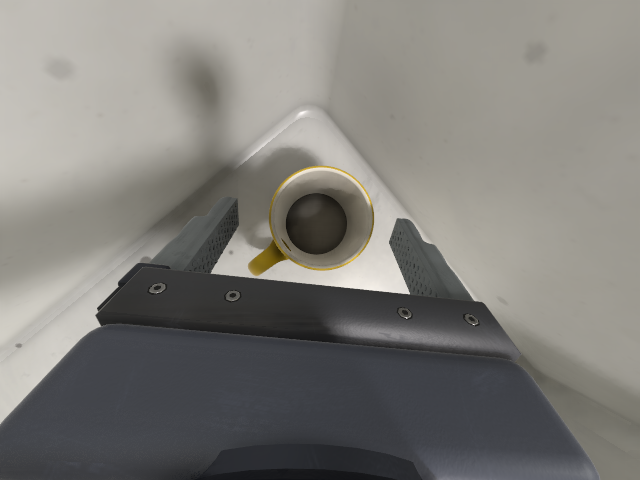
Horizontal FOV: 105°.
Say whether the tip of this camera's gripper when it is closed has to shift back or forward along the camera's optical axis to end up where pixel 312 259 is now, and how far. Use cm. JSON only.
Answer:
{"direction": "forward", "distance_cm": 5.7}

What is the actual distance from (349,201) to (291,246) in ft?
0.229

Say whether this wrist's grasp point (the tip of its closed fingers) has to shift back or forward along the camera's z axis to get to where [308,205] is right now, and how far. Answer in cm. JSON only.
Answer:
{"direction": "forward", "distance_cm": 10.9}

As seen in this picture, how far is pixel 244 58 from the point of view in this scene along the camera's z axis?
16.9cm

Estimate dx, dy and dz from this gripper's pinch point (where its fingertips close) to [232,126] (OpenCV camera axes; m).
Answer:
(-0.077, -0.090, 0.057)

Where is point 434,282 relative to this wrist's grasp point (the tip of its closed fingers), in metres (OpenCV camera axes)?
(0.053, 0.031, -0.055)

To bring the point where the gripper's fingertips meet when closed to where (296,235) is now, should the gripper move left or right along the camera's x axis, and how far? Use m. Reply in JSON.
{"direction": "left", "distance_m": 0.024}

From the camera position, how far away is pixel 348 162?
28.1 centimetres

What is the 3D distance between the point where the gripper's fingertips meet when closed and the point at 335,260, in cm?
5.0

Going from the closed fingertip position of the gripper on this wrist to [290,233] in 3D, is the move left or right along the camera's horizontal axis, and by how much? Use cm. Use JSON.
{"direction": "left", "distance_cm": 3.1}

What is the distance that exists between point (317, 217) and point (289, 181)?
0.309 feet

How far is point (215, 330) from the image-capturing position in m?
0.062

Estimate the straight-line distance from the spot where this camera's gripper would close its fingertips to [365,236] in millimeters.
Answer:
46

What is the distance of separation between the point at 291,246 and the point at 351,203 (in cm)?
7.0

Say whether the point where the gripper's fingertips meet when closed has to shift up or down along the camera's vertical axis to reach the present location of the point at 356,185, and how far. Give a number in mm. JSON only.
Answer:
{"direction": "up", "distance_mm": 29}

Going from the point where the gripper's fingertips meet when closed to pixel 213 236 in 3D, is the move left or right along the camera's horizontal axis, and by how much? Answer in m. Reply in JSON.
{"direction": "left", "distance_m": 0.051}

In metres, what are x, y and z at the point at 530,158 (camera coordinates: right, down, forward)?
(0.111, -0.043, 0.129)

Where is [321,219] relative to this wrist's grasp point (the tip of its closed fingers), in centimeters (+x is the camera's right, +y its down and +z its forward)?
(0.4, -1.0, 11.0)

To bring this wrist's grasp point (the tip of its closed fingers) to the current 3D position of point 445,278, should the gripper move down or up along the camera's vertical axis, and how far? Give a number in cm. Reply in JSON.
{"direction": "down", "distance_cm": 3.0}

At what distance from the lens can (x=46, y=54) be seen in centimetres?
10.0
